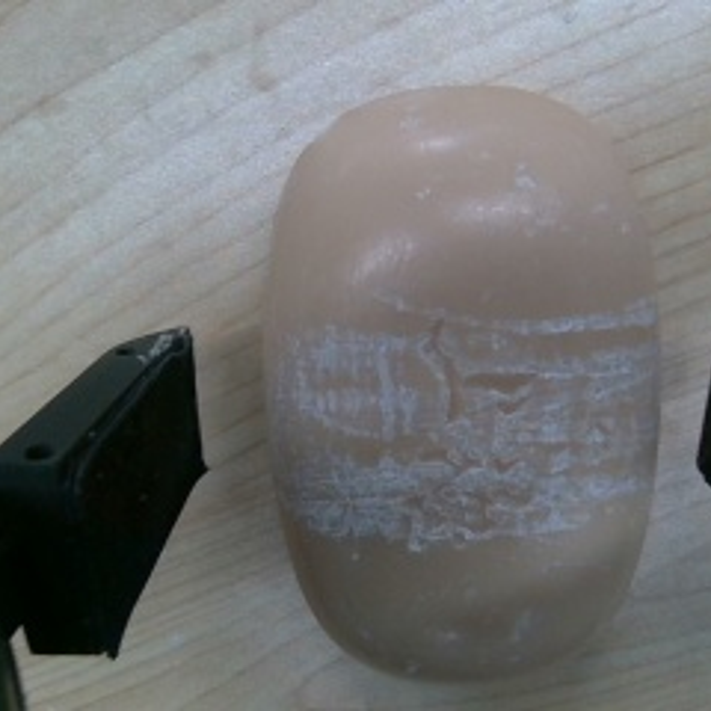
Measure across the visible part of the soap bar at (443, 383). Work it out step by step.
Real size ≈ 4.8 cm
Endpoints: (265, 383), (659, 383)
Size in the image = 659 - 265 = 394 px
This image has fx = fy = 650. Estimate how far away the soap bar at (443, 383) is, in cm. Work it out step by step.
Depth = focal length * real size / size in the image = 650 * 4.8 / 394 = 7.9 cm
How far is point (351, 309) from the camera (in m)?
0.07
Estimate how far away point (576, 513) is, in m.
0.09
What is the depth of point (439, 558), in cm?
9.0
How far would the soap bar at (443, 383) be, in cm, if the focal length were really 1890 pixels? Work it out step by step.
Depth = focal length * real size / size in the image = 1890 * 4.8 / 394 = 23.0 cm
